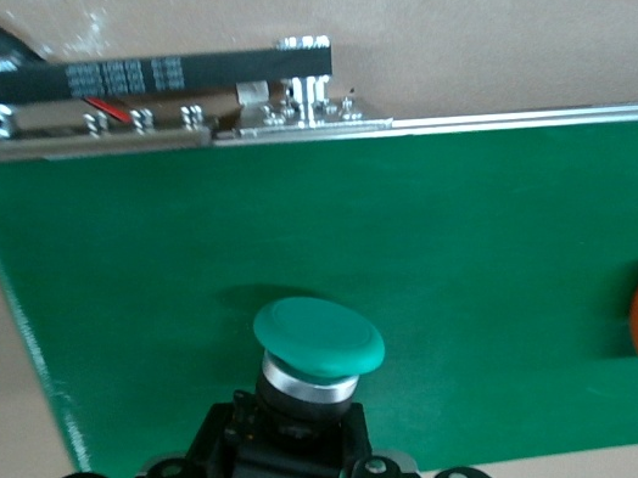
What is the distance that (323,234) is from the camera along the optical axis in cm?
15.4

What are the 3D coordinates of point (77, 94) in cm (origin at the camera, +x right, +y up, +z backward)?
(-7.0, 4.2, -13.6)

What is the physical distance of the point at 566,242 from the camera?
16.4 centimetres

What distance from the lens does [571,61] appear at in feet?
0.687

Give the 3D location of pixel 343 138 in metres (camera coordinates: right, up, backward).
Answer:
(0.007, 0.030, -0.142)

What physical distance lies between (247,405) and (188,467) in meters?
0.029

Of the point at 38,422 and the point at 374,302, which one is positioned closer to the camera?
the point at 374,302

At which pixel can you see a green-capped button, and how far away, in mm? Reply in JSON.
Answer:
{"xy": [318, 333], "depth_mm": 141}

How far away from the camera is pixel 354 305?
6.53 inches

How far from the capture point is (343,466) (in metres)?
0.124

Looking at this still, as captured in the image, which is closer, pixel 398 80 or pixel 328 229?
pixel 328 229

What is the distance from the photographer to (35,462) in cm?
26.8

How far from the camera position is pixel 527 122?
5.76 inches

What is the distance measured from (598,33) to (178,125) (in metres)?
0.184

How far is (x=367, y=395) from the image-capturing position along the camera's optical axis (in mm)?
182

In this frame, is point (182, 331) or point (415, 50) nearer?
point (182, 331)

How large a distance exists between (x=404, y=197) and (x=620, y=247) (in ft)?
0.272

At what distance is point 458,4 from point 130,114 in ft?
0.454
